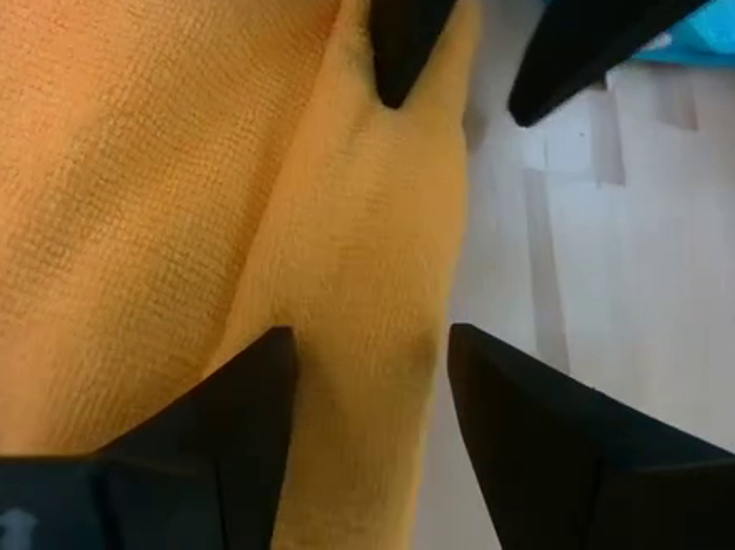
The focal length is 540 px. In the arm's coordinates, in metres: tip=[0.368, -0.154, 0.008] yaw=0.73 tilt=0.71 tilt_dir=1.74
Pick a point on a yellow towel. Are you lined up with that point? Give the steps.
Yellow towel: at (107, 176)
Where the gripper would land if lowered straight down: (354, 351)
Error right in the picture ≈ -0.052 m
Error up in the picture ≈ 0.035 m
Picture right, in the arm's axes = (cos(yaw), sin(yaw)) = (cos(0.73), sin(0.73)) = (0.745, 0.667)
Picture up, in the arm's axes = (-sin(yaw), cos(yaw)) = (-0.667, 0.745)
Move = error right × picture right + error up × picture up = -0.052 × (0.745, 0.667) + 0.035 × (-0.667, 0.745) = (-0.062, -0.009) m
Goal = tip + move = (0.368, -0.154) + (-0.062, -0.009) = (0.306, -0.163) m
Distance to move = √((-0.062)² + (-0.009)²) = 0.063 m
Lined up (within 0.02 m)? 0.063 ≥ 0.02, so no
